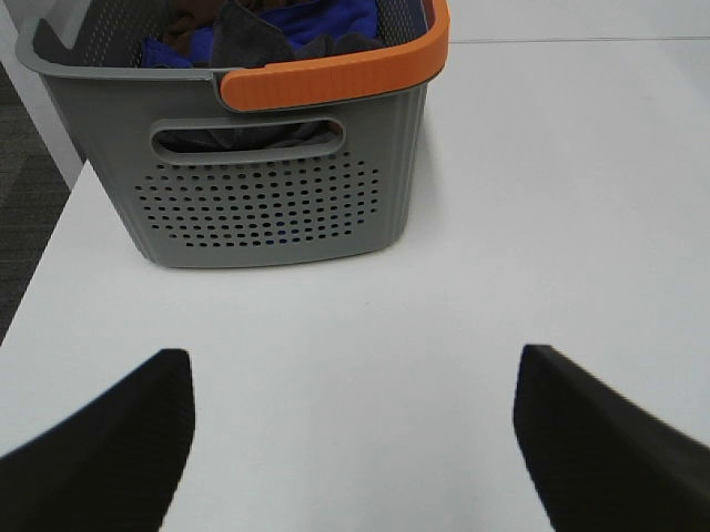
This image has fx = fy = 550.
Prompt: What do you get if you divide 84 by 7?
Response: Dividing 84 by 7 gives 12.

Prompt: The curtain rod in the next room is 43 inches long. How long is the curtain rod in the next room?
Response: The curtain rod is 43 inches long.

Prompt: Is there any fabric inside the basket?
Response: Yes, there is.

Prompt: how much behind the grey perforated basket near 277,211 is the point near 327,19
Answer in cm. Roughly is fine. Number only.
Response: 18

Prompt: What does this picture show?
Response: It shows a basket of crumpled cloths on a white table, seen from between the two dark fingers of a gripper.

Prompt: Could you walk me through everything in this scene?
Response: A grey plastic basket with small holes and an orange handle sits near the back of a white table, holding blue, brown and dark grey cloths. The rest of the tabletop is empty. Two dark gripper fingers reach in from the lower left and lower right corners.

